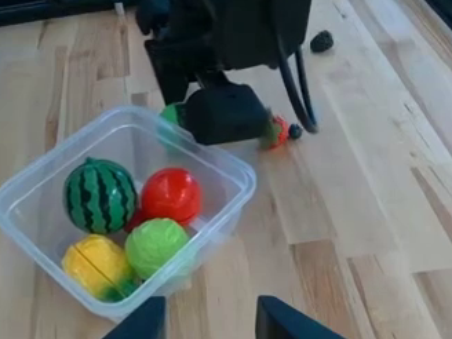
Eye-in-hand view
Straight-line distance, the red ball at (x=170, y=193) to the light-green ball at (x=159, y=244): 5.6 cm.
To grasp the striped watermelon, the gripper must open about 6.1 cm.
